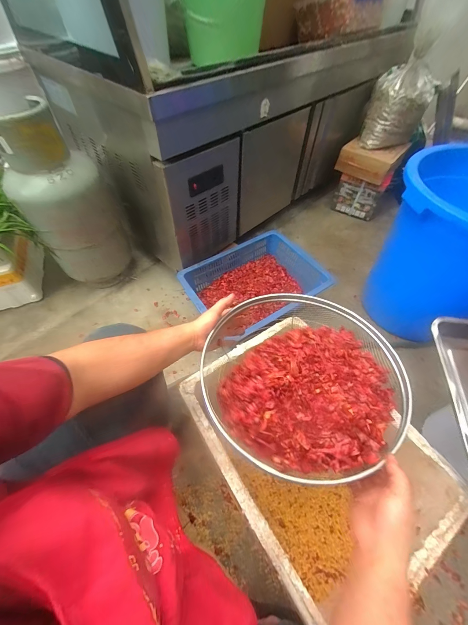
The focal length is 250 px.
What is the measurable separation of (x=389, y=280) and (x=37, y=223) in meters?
1.369

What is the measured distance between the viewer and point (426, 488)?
0.633m

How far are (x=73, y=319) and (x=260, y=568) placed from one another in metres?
1.164

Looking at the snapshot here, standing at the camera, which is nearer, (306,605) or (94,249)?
(306,605)

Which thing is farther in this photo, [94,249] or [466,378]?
[94,249]

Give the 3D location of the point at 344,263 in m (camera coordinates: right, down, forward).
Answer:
(0.593, -0.264, 1.351)

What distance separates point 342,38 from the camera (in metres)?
0.968

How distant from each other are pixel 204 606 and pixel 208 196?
1045 millimetres

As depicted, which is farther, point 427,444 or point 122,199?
point 122,199

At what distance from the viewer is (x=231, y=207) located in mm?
1058

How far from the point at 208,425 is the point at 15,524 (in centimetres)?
44.1

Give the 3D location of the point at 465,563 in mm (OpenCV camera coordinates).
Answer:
(623, 676, 675)

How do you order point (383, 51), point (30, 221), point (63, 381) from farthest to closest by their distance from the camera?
point (383, 51) → point (30, 221) → point (63, 381)

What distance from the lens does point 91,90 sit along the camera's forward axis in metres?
0.797

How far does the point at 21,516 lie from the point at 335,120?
1.754 meters

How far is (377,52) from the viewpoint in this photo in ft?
3.493

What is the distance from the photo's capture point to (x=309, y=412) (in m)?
0.443

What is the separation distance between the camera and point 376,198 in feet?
4.720

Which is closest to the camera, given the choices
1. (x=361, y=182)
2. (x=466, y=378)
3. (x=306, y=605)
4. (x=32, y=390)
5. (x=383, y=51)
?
(x=32, y=390)

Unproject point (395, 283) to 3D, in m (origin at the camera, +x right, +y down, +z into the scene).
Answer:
(0.653, -0.116, 1.011)

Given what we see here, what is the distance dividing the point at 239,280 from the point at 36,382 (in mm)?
923

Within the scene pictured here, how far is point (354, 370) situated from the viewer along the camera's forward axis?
0.513 meters

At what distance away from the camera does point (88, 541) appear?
10.36 inches
